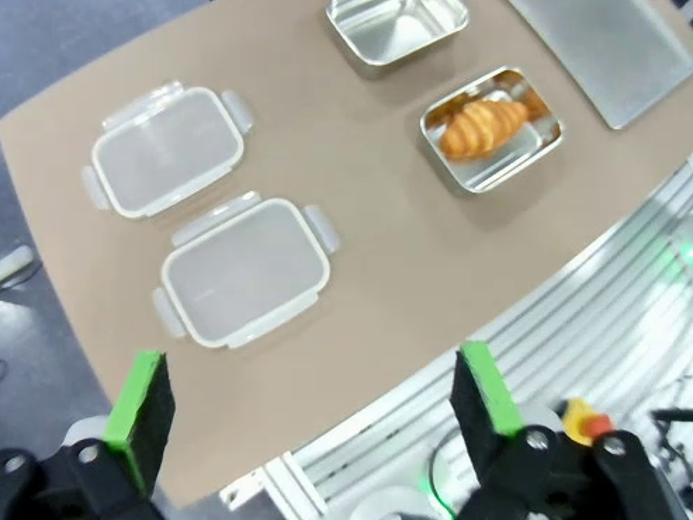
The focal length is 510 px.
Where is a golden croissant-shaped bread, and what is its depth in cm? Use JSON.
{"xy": [484, 125], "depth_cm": 63.2}
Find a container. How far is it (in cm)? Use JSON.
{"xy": [399, 14], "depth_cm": 72.8}
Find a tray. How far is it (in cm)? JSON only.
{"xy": [589, 14], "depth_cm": 75.4}
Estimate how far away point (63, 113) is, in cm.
66.2
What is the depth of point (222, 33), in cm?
70.3
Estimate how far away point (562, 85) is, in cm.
71.1
